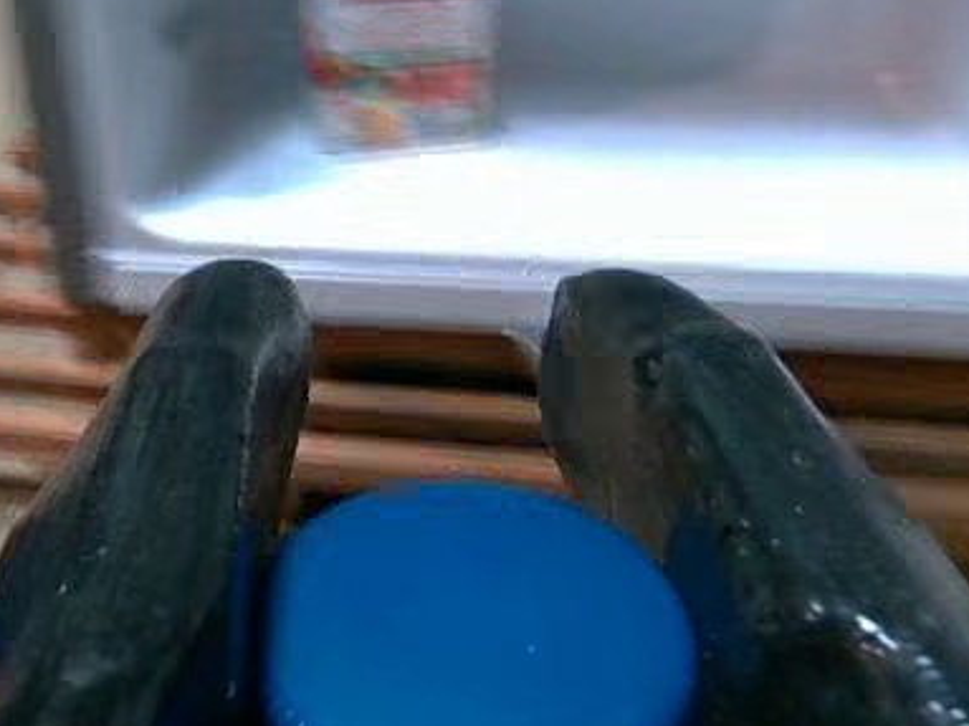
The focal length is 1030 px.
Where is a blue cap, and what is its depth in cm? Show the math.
Location: (476, 671)
Endpoints: (264, 662), (694, 662)
Apparent size = 694 - 264 = 430 px
True size ~ 2.6 cm
Distance = focal length * true size / apparent size = 1030 * 2.6 / 430 = 6.2 cm
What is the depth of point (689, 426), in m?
0.07
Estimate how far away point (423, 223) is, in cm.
39.2
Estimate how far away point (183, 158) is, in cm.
41.3
